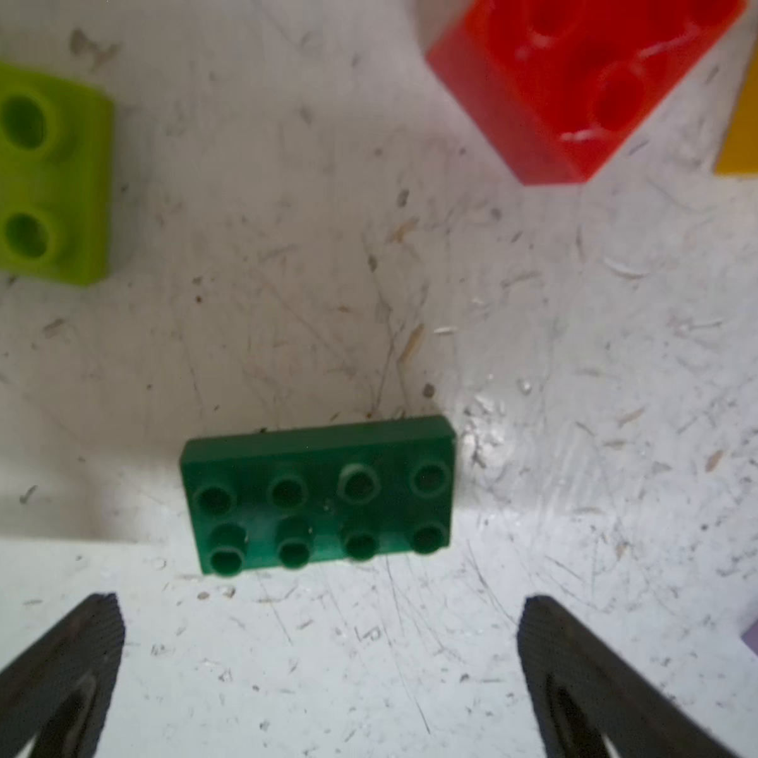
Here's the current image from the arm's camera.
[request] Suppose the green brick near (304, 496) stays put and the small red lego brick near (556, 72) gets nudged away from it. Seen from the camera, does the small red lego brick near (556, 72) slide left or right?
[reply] right
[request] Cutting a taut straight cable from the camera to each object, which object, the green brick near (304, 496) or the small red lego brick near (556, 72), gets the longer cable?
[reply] the green brick
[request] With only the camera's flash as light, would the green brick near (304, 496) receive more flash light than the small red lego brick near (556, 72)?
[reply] no
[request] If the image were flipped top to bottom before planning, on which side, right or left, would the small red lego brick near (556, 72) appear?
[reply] right
